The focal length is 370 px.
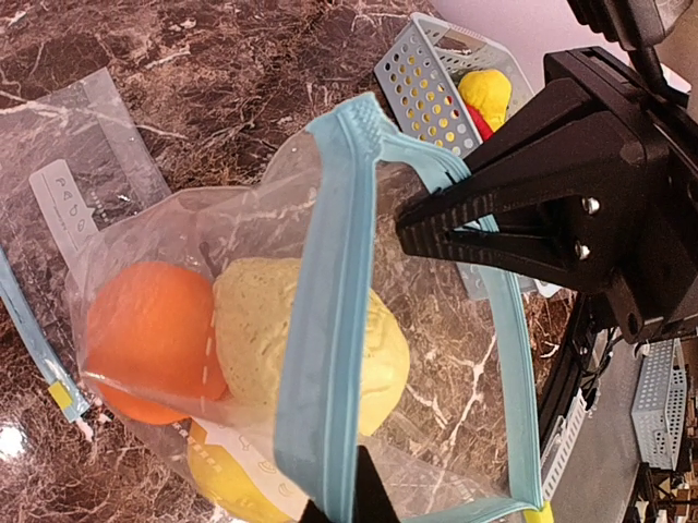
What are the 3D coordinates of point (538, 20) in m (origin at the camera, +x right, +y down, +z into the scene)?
(0.337, -0.412, 0.479)

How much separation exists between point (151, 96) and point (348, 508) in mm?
281

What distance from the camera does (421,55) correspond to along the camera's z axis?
12.18 inches

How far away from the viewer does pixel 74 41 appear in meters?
0.207

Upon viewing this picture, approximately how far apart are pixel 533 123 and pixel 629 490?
866 mm

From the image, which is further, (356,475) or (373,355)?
(373,355)

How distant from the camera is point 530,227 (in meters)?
0.126

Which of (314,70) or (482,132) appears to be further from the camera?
(482,132)

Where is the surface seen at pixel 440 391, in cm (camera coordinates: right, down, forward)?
(9.0, 11.5, 31.3)

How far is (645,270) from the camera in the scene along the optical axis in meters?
0.093

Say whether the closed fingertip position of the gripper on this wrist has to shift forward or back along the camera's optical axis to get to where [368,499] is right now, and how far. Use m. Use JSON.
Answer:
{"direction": "back", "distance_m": 0.027}

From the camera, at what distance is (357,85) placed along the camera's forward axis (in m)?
0.352

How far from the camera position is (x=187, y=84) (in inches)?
9.94

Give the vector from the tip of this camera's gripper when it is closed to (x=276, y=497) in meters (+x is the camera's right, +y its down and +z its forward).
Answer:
(-0.029, 0.046, 0.044)

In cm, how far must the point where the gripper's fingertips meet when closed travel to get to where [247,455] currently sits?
6.6

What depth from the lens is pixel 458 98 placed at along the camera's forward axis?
0.953 feet

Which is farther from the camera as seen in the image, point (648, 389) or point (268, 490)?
point (648, 389)

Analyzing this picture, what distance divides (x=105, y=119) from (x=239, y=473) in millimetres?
237

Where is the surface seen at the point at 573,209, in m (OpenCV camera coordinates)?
(0.074, -0.017, 0.102)

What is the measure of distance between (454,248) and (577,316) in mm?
474

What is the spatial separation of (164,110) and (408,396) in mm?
295

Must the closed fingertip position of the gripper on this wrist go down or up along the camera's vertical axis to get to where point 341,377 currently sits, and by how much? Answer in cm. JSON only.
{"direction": "up", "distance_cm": 3.0}

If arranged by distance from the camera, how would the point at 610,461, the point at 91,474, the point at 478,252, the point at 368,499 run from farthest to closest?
the point at 610,461
the point at 91,474
the point at 478,252
the point at 368,499

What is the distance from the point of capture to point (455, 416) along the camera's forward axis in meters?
0.312

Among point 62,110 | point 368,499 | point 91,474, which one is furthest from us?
point 62,110

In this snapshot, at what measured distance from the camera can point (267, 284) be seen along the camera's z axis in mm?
145

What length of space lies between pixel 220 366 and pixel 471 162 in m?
0.124
